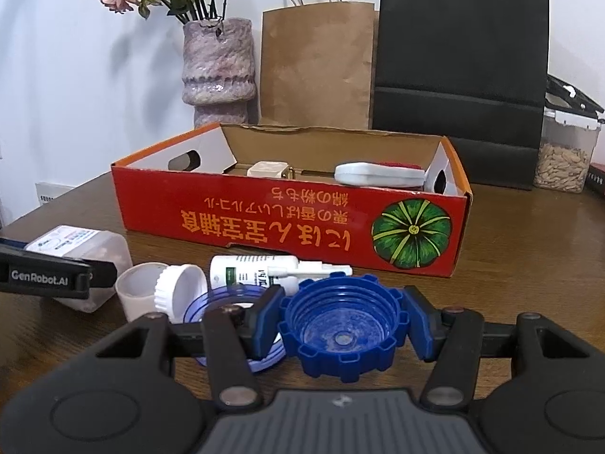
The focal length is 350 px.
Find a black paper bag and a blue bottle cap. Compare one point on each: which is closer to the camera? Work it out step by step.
Black paper bag: at (464, 37), depth ≈ 43.0 cm
Blue bottle cap: at (343, 326), depth ≈ 12.8 cm
Depths: 12.8 < 43.0
Answer: blue bottle cap
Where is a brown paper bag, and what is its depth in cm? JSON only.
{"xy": [317, 80], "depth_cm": 53.3}
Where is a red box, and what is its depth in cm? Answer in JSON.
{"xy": [309, 217], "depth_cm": 26.6}
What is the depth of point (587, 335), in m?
0.197
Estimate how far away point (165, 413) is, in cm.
4.7
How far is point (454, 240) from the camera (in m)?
0.252
